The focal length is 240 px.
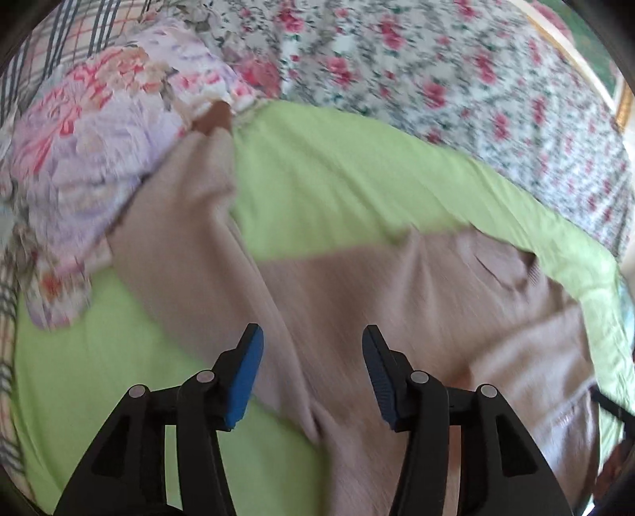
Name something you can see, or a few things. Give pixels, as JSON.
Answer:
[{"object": "floral pillow", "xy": [99, 158]}]

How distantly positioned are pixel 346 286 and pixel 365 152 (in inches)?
8.18

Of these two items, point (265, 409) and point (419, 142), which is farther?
point (419, 142)

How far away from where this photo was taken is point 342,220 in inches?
10.06

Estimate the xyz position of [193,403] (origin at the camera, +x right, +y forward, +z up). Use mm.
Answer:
(-37, 61, -42)

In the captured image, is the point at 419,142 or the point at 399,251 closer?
the point at 399,251

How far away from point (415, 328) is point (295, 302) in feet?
0.344

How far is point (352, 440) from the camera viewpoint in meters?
0.143

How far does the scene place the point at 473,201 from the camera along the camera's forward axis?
0.311 metres

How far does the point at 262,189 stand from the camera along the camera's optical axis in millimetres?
254

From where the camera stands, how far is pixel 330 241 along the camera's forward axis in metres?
0.239

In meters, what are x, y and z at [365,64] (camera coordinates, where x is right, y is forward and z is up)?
(0.079, 0.269, 0.304)

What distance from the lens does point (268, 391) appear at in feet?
0.481

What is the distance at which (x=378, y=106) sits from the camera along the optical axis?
0.318 m

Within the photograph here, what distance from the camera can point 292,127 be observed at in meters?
0.305

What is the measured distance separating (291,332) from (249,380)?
0.097 meters

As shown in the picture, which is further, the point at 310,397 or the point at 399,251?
the point at 399,251

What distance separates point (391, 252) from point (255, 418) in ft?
0.578
